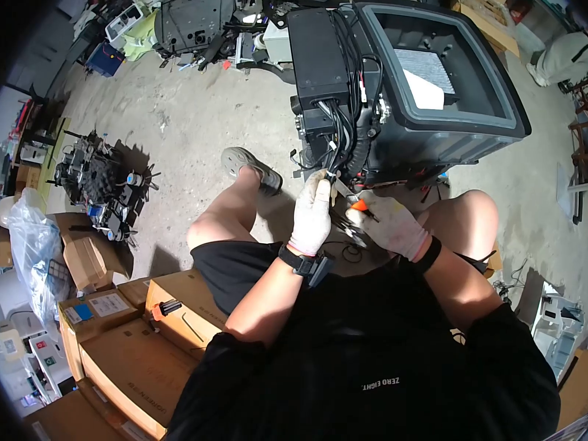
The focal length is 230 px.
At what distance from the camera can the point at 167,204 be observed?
957 millimetres

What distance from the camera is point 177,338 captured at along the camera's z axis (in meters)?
0.618

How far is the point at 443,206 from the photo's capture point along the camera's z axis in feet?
1.418

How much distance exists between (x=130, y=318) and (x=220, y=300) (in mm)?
515

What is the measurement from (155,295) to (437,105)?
3.294 feet

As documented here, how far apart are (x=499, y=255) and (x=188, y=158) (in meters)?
1.528

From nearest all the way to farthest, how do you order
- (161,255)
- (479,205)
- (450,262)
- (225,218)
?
(450,262)
(479,205)
(225,218)
(161,255)

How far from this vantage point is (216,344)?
1.042 feet

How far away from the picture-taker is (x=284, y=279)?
0.370 metres

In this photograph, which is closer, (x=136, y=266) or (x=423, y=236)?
(x=423, y=236)

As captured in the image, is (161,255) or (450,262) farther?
(161,255)

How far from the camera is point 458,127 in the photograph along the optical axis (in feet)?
0.963

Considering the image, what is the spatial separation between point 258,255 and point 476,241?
44.5cm

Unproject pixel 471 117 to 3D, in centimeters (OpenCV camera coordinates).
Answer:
(31.1, -19.5, 28.2)

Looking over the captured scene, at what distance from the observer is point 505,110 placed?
26.8 cm

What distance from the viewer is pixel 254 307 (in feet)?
1.186

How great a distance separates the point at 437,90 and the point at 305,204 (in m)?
0.427

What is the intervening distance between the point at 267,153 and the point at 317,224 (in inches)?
26.29

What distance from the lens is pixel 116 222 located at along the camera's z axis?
3.025 ft

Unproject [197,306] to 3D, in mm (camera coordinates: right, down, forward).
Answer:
(-319, 274, 648)

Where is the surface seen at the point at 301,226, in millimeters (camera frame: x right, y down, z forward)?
(12, 9, 381)

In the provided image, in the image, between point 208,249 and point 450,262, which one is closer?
point 450,262

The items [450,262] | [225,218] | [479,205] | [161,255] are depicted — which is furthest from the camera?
[161,255]
